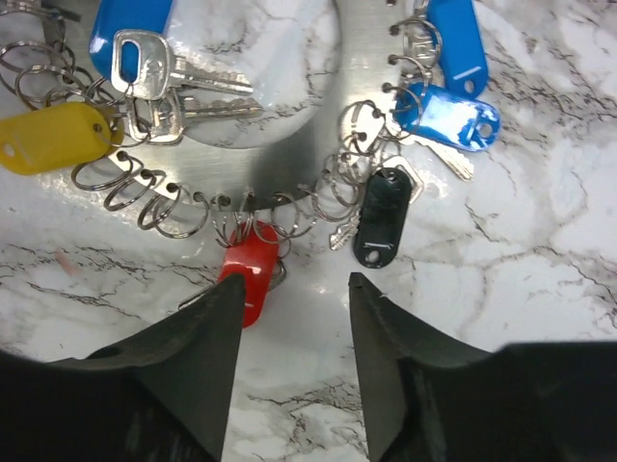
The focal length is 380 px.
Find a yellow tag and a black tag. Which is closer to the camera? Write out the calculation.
Yellow tag: pixel (63, 135), depth ~ 13.9 cm
Black tag: pixel (388, 187), depth ~ 17.4 cm
Comparison: 13.9 < 17.4
Answer: yellow tag
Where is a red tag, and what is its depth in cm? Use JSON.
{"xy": [252, 259], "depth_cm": 16.5}
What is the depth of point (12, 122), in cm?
14.0
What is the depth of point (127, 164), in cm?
15.5
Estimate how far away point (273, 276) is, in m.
0.176
